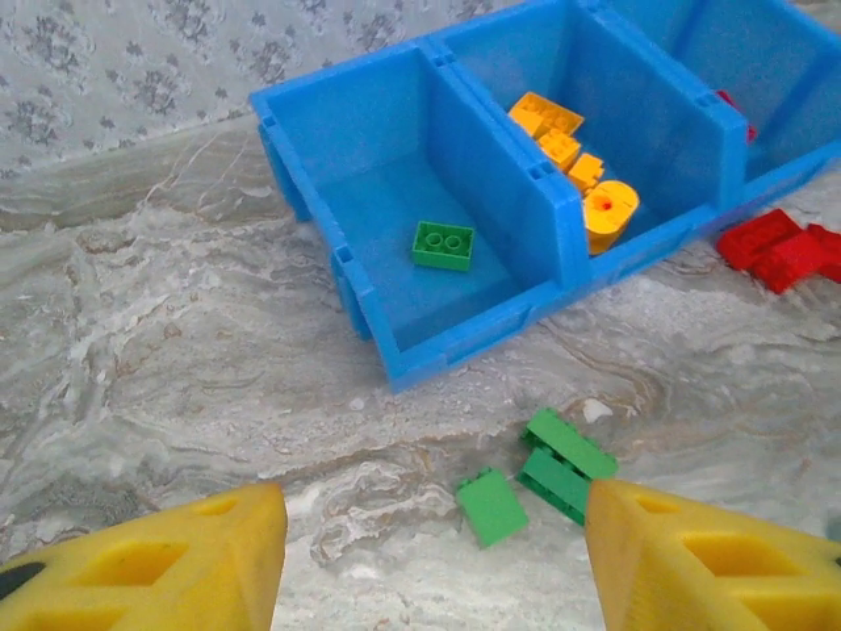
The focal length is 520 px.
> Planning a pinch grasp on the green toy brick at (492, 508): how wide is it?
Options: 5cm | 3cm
3cm
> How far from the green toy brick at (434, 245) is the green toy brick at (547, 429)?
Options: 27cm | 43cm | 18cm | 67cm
18cm
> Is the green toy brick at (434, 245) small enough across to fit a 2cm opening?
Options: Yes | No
No
